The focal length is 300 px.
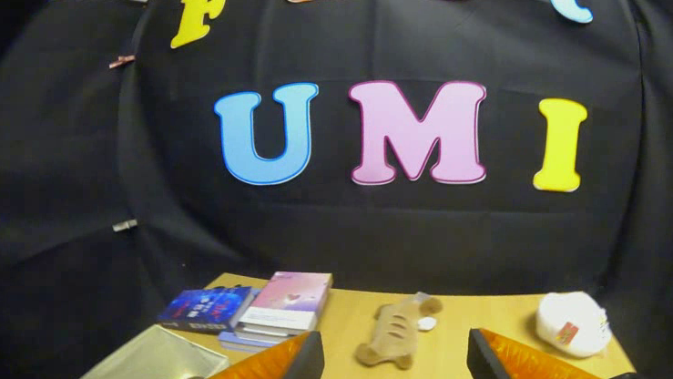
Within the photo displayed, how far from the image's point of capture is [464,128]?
70.2 centimetres

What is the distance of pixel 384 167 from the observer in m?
0.78

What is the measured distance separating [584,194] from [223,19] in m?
1.30

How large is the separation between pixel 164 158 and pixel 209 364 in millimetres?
851

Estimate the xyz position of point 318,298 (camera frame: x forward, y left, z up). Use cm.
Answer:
(62.9, 4.9, -27.5)

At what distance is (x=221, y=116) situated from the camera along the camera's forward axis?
870 mm

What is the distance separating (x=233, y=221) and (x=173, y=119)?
47.4 centimetres

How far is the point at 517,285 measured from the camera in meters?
0.75

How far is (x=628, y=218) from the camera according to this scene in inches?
23.81

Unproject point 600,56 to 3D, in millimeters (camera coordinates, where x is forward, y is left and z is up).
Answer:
(535, -733, 496)

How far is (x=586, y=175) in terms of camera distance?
0.63 meters

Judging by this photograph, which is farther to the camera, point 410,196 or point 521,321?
point 410,196

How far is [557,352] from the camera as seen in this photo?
384 mm

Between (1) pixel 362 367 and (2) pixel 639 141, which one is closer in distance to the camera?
(1) pixel 362 367

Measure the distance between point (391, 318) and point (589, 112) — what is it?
2.711 feet

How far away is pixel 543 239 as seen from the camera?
2.318 feet

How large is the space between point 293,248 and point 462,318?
55.0 cm

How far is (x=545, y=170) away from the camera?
2.203ft

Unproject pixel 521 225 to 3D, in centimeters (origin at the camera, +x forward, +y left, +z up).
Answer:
(71.7, -51.4, -10.8)

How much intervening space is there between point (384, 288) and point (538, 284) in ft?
1.64
